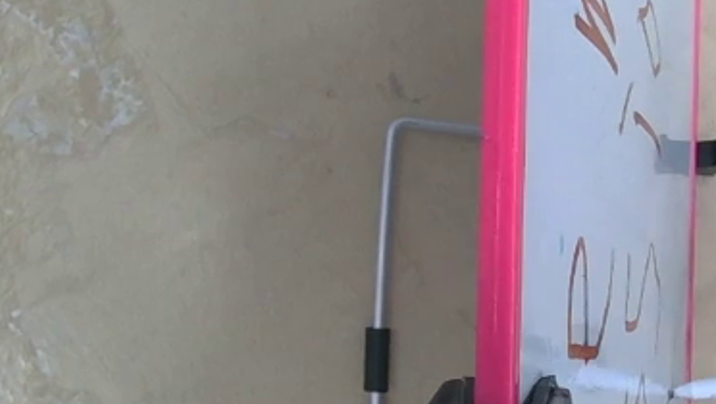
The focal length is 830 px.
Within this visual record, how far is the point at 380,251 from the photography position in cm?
35.4

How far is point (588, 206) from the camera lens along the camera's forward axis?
0.573 feet

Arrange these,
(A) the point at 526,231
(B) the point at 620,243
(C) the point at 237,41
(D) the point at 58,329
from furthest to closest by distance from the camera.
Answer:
(C) the point at 237,41, (D) the point at 58,329, (B) the point at 620,243, (A) the point at 526,231

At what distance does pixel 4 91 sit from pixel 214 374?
0.125 metres

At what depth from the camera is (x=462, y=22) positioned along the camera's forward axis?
0.371m

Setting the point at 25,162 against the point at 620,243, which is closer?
the point at 620,243

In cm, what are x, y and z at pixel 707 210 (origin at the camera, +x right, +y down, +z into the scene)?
(17.6, 0.3, 39.3)

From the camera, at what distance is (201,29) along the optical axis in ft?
1.138

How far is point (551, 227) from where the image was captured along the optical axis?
147 millimetres

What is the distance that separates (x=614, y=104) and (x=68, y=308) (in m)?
0.219

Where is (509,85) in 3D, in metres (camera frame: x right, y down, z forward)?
(0.024, -0.018, 0.129)

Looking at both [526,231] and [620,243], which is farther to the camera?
[620,243]

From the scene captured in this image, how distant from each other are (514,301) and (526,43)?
4.2 cm

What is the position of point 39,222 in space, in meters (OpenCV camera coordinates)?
(-0.111, 0.008, 0.329)

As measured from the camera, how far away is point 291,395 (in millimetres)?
342

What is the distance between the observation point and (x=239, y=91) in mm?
348

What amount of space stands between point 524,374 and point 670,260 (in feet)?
0.626

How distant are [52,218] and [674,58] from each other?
239mm

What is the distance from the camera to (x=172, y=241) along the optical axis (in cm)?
33.8

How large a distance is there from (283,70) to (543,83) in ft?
0.724

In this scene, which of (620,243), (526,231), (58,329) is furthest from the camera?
(58,329)

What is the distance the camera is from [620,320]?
209 mm
